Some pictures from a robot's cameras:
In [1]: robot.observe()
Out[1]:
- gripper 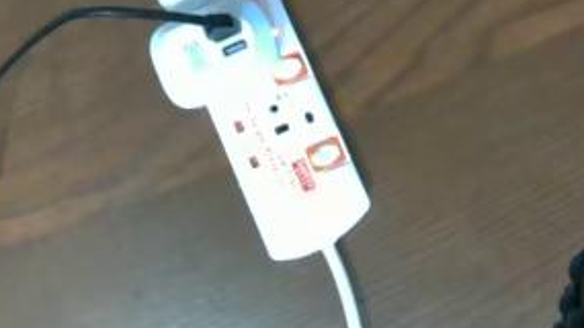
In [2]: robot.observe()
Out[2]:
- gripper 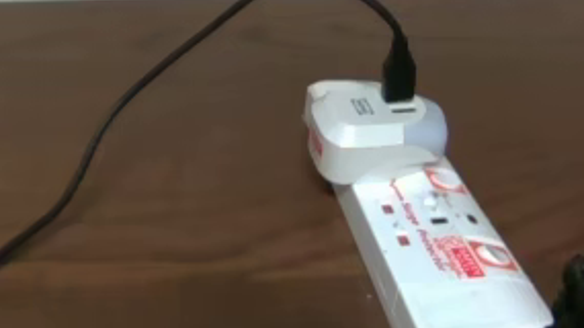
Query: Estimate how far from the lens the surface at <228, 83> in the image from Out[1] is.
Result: 36.1 cm
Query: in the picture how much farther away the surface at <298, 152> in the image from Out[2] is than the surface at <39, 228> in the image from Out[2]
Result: 7.8 cm
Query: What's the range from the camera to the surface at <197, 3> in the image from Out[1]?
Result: 38.6 cm
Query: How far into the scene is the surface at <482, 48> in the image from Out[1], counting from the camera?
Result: 41.4 cm
